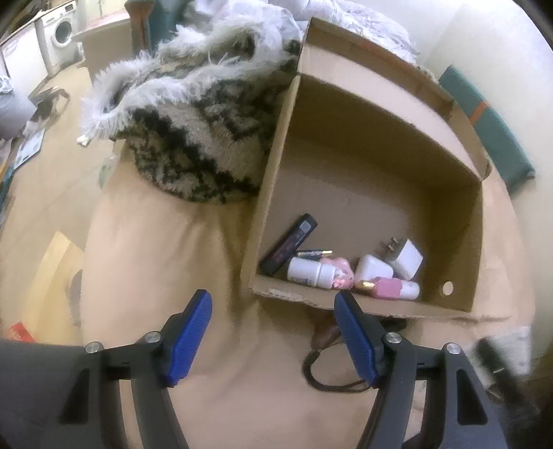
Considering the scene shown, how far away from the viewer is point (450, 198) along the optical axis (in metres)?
0.267

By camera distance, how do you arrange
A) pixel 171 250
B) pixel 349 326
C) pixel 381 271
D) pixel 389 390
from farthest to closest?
pixel 381 271 → pixel 171 250 → pixel 349 326 → pixel 389 390

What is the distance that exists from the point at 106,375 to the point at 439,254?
38.1 cm

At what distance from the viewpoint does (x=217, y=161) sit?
8.75 inches

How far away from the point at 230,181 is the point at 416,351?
227mm

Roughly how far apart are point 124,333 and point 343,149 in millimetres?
335

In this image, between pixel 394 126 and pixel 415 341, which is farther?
pixel 415 341

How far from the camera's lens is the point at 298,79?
0.164 meters

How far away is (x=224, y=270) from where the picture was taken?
225 millimetres

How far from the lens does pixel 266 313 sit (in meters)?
0.217

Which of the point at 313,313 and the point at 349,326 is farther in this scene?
the point at 313,313

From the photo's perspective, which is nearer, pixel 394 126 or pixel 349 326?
pixel 349 326

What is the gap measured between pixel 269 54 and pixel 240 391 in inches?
13.98

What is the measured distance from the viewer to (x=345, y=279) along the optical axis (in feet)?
0.797

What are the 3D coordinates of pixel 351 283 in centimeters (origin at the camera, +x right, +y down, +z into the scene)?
(8.9, 7.0, 24.8)

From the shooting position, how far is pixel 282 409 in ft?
0.569

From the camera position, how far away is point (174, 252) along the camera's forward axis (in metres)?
0.220

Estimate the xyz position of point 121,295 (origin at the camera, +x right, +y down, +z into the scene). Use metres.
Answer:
(-0.164, 0.074, 0.185)

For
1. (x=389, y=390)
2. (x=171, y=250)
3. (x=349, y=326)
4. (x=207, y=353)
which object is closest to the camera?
(x=389, y=390)

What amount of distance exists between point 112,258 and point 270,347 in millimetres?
198

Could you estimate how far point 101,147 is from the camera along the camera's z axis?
764 mm

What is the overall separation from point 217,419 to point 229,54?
0.398m

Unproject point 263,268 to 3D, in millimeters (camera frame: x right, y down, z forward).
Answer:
(-14, 47, 235)
